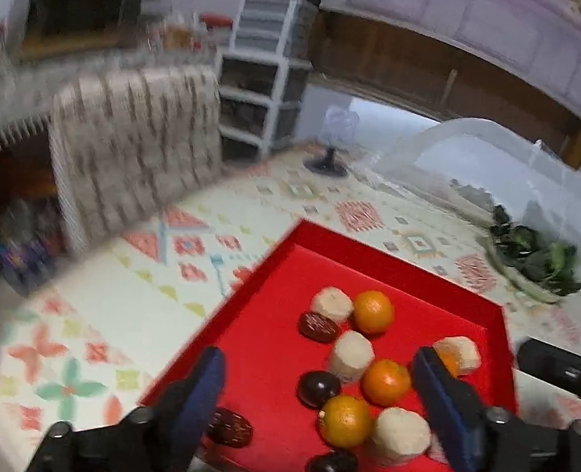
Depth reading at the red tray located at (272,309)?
Depth: 9.8 inches.

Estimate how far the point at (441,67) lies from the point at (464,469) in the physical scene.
About 66.4 inches apart.

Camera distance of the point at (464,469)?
2.1 inches from the camera.

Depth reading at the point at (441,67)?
It's roughly 50.7 inches from the lens.

